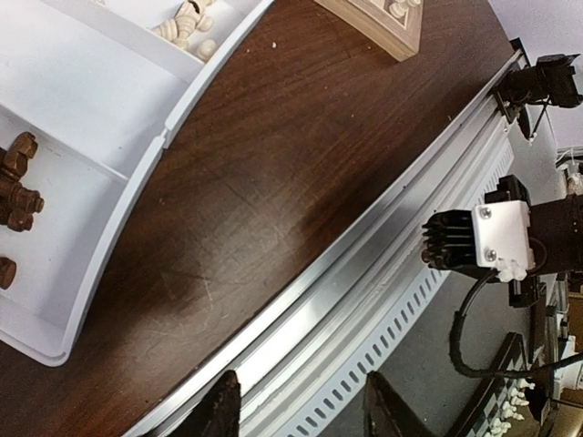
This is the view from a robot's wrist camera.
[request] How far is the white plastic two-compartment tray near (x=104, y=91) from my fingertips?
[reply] approx. 7.7 in
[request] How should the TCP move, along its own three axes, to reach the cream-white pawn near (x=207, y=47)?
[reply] 2.3 in to the left, 4.8 in up, 5.0 in forward
